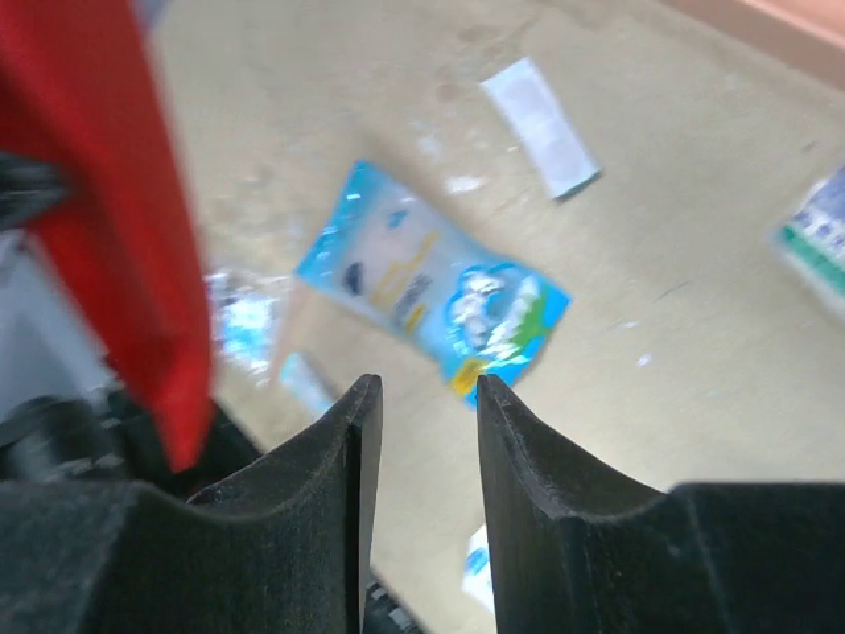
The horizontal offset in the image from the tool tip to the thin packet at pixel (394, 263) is 2.4 cm left.
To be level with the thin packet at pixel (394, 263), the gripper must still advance 18.3 cm.
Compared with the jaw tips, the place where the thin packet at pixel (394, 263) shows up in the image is higher.
